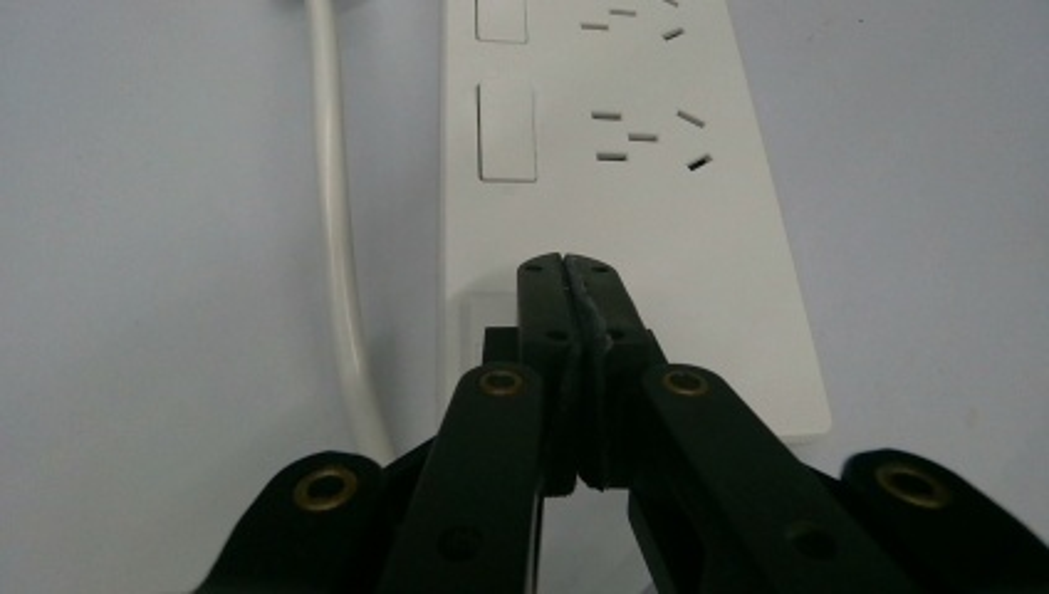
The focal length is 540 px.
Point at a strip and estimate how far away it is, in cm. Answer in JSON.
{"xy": [706, 261], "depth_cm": 12.5}
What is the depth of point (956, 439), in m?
0.14
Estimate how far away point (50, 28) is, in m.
0.15
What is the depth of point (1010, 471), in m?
0.14
